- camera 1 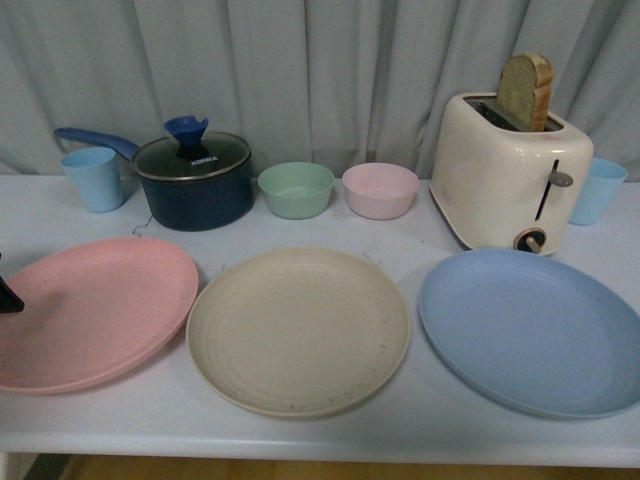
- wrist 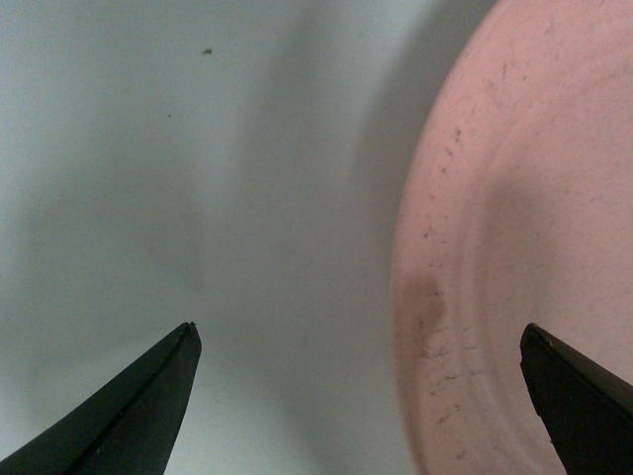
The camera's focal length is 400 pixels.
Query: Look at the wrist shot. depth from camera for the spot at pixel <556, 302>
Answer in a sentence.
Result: The depth of the spot at pixel <556, 302> is 4.8 inches.
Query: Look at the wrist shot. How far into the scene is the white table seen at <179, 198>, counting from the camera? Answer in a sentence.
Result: The camera depth at the white table seen at <179, 198> is 4.2 inches.
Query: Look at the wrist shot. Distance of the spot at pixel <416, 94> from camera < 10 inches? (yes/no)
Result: Yes
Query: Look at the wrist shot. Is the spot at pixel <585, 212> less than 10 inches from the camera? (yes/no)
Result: Yes
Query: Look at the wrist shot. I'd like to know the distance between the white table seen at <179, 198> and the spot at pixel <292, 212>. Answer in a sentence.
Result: Taking depth into account, the white table seen at <179, 198> and the spot at pixel <292, 212> are 1.2 inches apart.
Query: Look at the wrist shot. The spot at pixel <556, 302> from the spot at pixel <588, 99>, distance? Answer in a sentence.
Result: From the spot at pixel <556, 302> to the spot at pixel <588, 99> it is 2.6 inches.
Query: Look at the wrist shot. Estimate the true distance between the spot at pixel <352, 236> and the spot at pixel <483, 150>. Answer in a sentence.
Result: Measured point to point, the spot at pixel <352, 236> and the spot at pixel <483, 150> are 1.8 inches apart.
